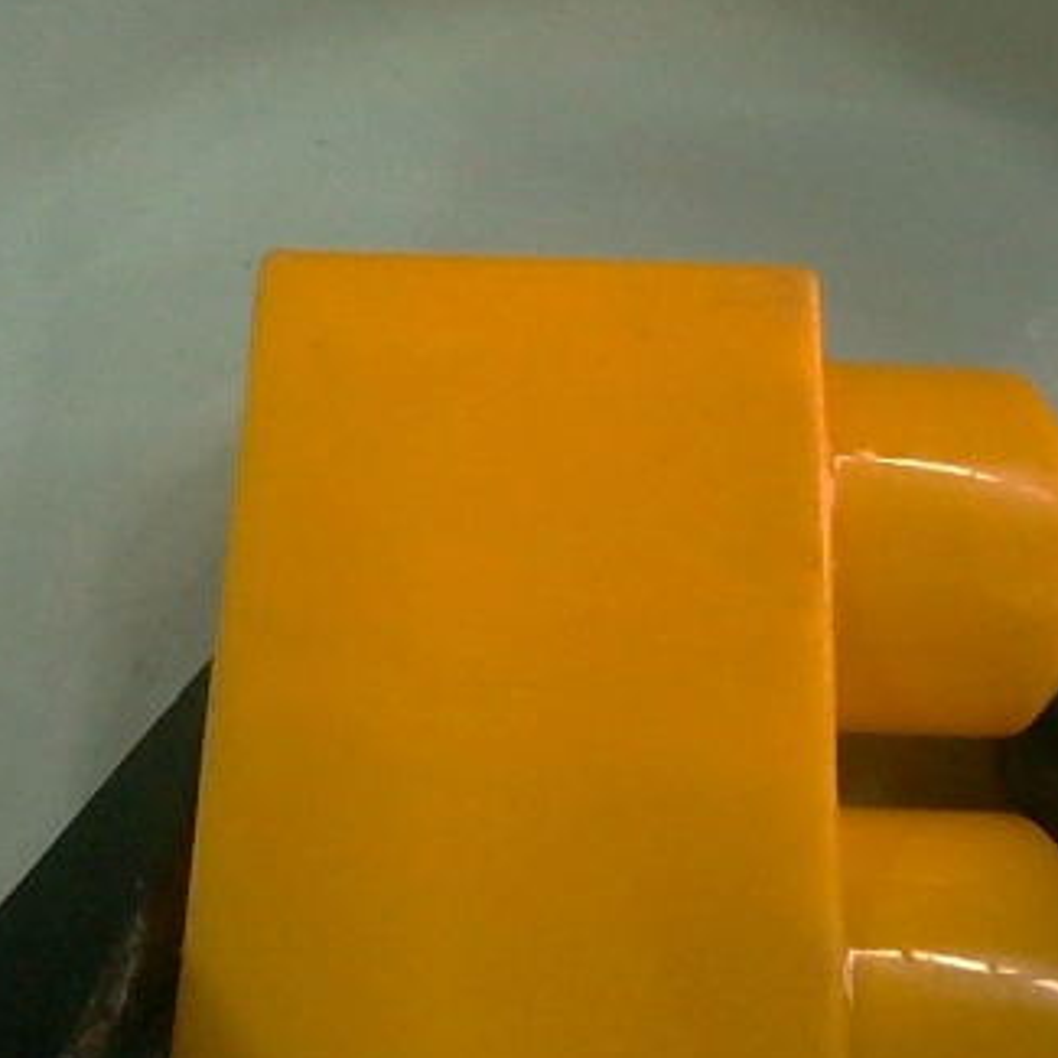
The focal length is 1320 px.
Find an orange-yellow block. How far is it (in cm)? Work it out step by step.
Pixel: (519, 887)
Edge pixels: (213, 704), (831, 704)
Span in the image = 831 - 213 = 618 px
Actual span ≈ 3.3 cm
Distance = focal length · actual span / span in the image = 1320 · 3.3 / 618 = 7.0 cm
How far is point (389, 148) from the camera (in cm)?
12.1
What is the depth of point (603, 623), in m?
0.072
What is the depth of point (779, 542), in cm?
7.4
